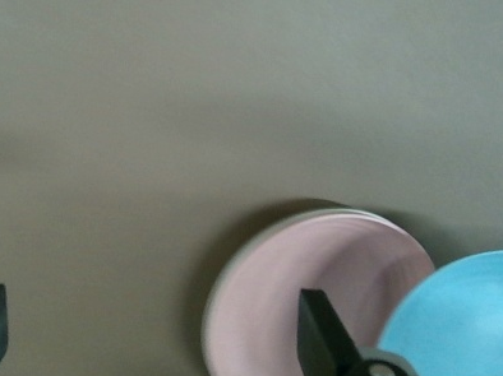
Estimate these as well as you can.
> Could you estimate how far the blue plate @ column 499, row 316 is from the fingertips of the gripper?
About 15.2 in
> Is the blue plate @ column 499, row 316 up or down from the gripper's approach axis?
Down
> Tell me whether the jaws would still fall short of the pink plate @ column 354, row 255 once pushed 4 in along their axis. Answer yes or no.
Yes
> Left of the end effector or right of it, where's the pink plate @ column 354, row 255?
Right
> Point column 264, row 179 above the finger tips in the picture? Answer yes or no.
Yes
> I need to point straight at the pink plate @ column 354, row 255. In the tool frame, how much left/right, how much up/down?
5.9 in right / 2.5 in down
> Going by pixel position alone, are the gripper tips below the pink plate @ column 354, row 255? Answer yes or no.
Yes
